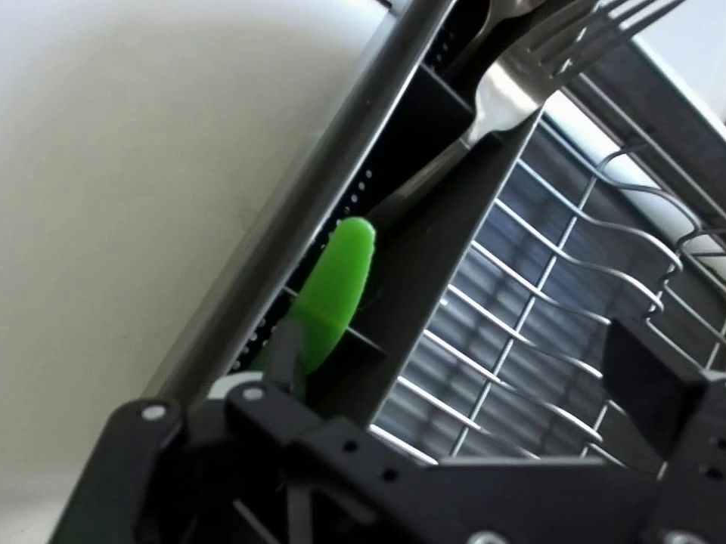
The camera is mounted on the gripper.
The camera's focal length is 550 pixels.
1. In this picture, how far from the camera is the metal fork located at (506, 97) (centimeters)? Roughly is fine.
21cm.
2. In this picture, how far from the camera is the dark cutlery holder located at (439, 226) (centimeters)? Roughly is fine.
22cm.
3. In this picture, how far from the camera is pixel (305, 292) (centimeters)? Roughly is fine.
18cm.
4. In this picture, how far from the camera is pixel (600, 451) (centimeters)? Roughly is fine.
38cm.
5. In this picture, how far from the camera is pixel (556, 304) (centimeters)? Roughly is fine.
35cm.
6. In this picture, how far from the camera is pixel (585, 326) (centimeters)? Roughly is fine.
38cm.
